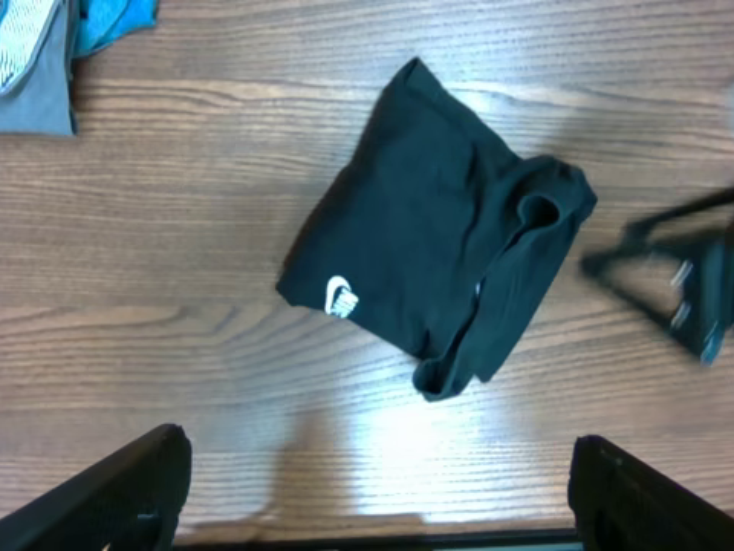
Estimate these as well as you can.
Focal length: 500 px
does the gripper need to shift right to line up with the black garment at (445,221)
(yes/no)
yes
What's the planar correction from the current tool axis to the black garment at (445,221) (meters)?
The sideways and vertical offset from the gripper's axis to the black garment at (445,221) is 0.045 m to the right and 0.053 m down.
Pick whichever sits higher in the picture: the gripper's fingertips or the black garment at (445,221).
The black garment at (445,221) is higher in the picture.
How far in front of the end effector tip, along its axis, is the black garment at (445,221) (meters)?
Along the tool axis, the black garment at (445,221) sits beyond the tool tip by 0.277 m.
